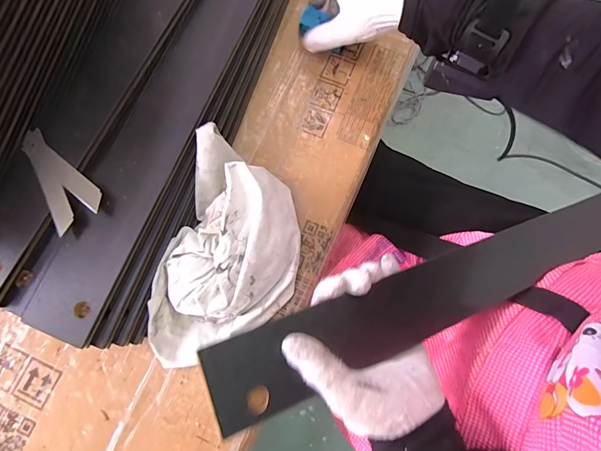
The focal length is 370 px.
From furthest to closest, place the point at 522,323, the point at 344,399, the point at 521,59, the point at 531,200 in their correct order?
the point at 531,200 → the point at 522,323 → the point at 521,59 → the point at 344,399

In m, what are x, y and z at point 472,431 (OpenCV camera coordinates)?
(0.146, 0.175, 0.310)

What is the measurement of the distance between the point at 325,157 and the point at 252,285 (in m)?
0.164

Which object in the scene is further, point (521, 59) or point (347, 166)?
point (347, 166)

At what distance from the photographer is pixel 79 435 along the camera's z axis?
0.341 m

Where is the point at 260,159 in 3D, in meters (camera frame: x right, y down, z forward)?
(-0.045, -0.074, 0.409)

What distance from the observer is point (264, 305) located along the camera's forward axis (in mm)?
353

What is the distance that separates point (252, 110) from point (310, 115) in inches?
2.62

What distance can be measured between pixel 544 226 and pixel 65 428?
1.774 feet

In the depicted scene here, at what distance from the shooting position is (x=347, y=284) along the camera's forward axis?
295 mm

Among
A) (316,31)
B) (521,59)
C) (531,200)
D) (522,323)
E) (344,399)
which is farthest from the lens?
(531,200)

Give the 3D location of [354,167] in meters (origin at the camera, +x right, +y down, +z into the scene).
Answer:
(0.060, -0.065, 0.403)

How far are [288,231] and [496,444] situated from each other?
250 millimetres

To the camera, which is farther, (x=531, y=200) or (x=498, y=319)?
(x=531, y=200)

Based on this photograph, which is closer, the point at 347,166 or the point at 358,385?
the point at 358,385

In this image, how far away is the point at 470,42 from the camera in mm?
321

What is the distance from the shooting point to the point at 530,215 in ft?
1.457

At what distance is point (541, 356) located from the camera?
0.303 metres

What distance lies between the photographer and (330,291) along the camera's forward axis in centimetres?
29.1

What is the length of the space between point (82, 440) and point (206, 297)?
7.11 inches

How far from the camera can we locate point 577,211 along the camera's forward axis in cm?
44.2

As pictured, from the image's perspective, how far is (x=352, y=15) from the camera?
1.192 ft

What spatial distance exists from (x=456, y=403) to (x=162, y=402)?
10.83 inches
